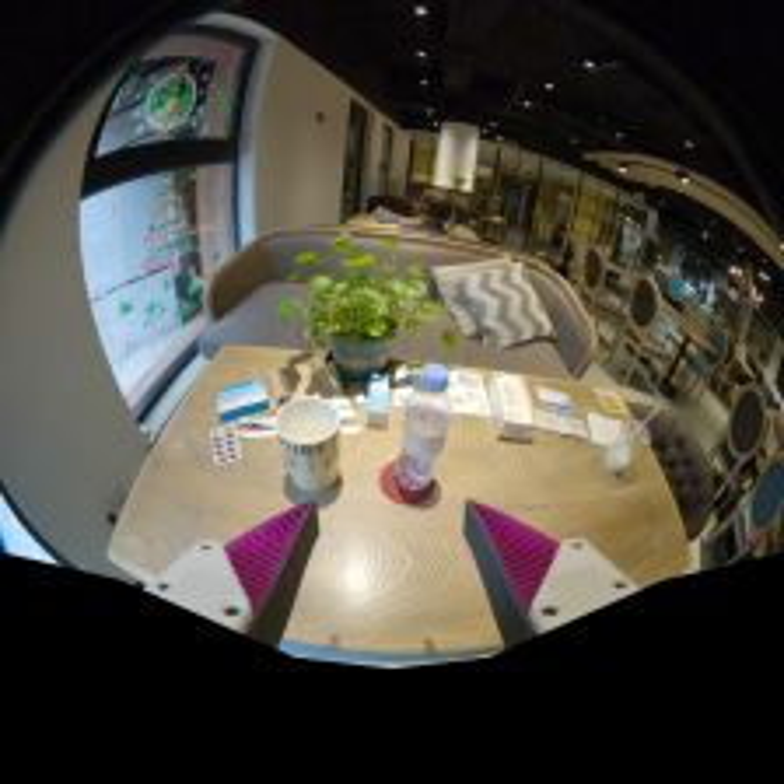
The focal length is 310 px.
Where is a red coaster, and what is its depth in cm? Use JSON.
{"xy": [411, 488], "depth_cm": 46.4}
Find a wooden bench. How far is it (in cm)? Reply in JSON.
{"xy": [211, 491], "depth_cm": 41.5}
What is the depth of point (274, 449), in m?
0.503
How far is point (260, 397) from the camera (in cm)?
56.1
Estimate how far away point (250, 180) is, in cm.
130.7
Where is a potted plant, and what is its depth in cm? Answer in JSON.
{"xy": [358, 309], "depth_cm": 56.2}
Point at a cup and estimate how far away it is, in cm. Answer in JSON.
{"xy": [309, 446], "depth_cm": 36.6}
